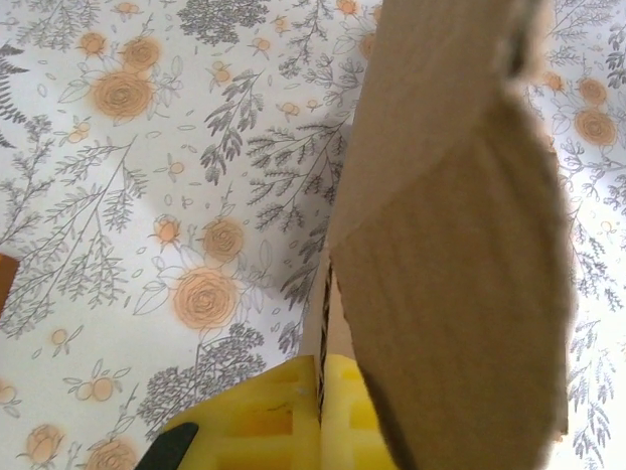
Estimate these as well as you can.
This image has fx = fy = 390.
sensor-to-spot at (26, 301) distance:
9.5 inches.
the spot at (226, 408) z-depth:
2.7 inches.
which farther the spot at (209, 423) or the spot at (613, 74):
The spot at (613, 74).
